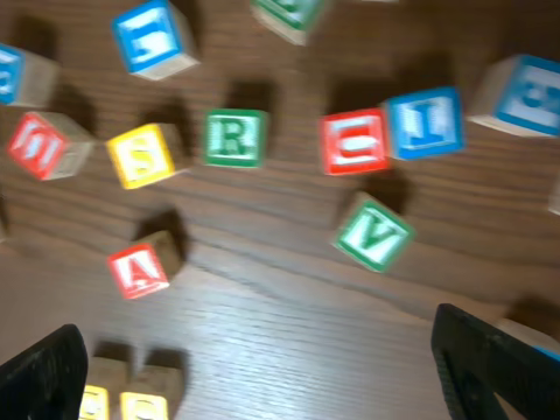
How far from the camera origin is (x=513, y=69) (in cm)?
18.2

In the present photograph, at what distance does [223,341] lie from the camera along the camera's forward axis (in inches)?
10.00

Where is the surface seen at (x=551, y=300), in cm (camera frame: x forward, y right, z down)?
(23.0, 15.4, 5.2)

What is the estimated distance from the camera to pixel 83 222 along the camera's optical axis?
0.25 meters

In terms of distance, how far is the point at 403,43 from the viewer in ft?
0.69

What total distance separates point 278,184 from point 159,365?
15.5cm

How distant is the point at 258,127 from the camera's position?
7.68 inches

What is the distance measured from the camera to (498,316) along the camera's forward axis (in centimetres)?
23.4

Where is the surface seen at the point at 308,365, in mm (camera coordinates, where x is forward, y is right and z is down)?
(252, 18, 102)

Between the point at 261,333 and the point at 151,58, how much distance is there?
180mm

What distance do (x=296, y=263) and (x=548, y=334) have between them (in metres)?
0.15

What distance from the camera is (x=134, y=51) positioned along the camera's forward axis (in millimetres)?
193

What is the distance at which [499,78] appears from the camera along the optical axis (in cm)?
19.2

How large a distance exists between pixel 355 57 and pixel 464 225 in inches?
4.48

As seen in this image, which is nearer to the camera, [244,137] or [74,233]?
[244,137]

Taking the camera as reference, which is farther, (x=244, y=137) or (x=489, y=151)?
(x=489, y=151)

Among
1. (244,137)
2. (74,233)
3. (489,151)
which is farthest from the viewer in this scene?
(74,233)

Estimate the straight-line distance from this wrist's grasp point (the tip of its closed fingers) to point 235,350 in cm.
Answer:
17.3

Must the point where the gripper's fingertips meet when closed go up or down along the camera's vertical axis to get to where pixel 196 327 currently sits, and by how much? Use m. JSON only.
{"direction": "down", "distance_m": 0.046}

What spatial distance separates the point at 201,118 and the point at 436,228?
0.502ft

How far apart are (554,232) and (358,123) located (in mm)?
130

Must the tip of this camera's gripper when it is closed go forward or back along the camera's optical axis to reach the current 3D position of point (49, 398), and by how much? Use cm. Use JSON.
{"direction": "back", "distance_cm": 1.8}

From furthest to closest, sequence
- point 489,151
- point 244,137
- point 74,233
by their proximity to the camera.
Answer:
point 74,233 → point 489,151 → point 244,137

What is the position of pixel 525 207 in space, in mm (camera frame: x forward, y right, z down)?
(221, 135, -2)

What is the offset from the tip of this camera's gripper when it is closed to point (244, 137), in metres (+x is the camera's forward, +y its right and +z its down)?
(0.102, -0.010, -0.072)

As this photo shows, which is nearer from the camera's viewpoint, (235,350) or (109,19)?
(109,19)

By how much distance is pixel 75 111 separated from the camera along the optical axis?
0.763 feet
